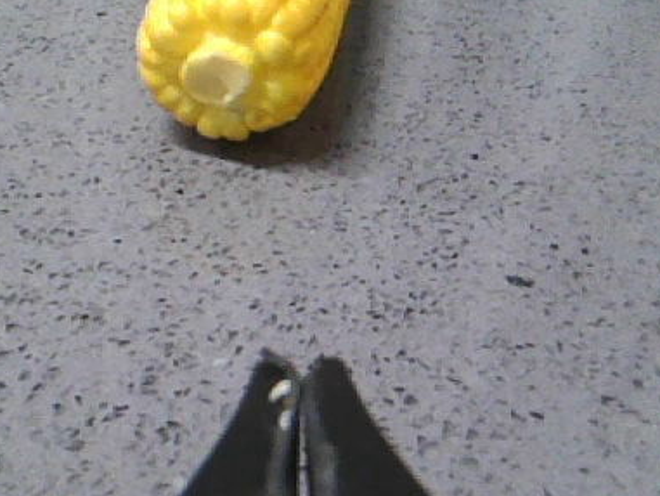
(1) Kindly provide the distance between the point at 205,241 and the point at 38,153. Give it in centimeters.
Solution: roughly 5.4 cm
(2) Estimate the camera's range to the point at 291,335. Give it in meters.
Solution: roughly 0.180 m
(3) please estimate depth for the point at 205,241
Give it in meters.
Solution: roughly 0.199 m
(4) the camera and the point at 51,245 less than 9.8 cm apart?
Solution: no
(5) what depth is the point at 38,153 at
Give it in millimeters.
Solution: roughly 216 mm
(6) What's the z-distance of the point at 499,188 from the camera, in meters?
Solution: roughly 0.230 m
